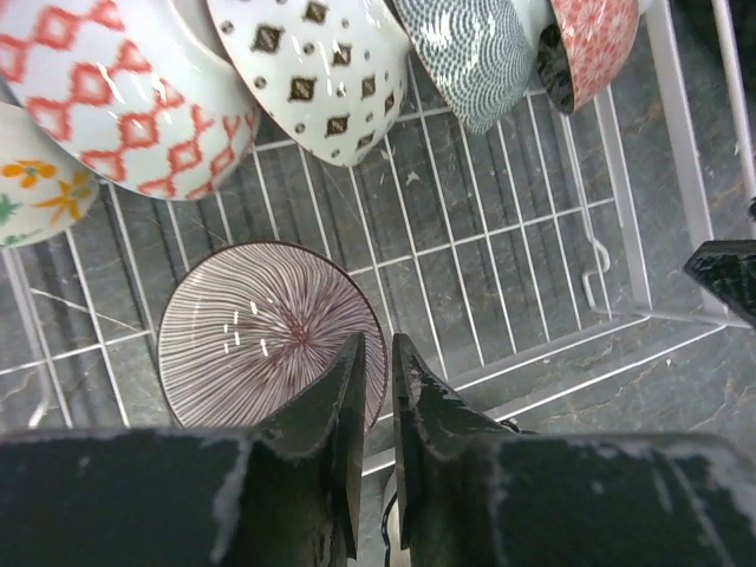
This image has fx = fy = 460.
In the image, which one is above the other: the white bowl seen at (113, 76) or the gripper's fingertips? the white bowl seen at (113, 76)
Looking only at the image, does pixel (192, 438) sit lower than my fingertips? yes
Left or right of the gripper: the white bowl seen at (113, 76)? left
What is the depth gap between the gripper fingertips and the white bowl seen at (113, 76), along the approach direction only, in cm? 8
